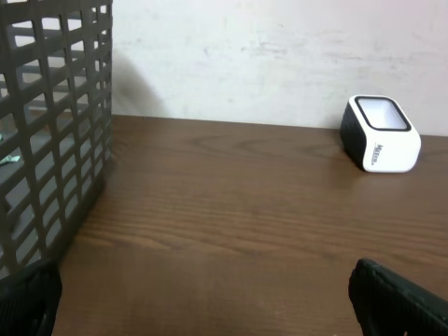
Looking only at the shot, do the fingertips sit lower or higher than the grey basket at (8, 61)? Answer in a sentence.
The fingertips are lower in the shot.
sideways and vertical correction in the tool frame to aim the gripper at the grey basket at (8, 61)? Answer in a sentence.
To line the gripper up with the grey basket at (8, 61) in its own frame, it should move 10.4 cm to the left and 5.3 cm up.
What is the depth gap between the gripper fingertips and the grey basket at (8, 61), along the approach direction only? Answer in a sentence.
The grey basket at (8, 61) lies ahead of the gripper tips, along the gripper axis, by 9.8 cm.
